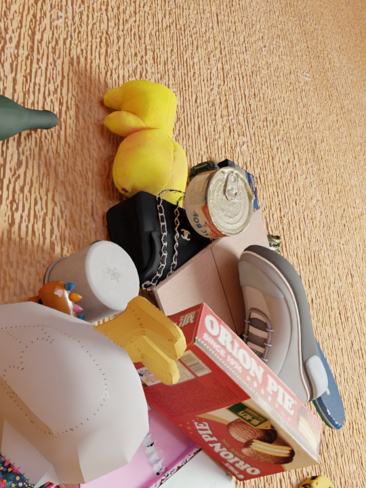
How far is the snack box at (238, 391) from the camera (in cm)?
69.7
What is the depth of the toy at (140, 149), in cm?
86.8
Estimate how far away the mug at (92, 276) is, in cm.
69.6
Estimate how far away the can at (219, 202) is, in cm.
77.3
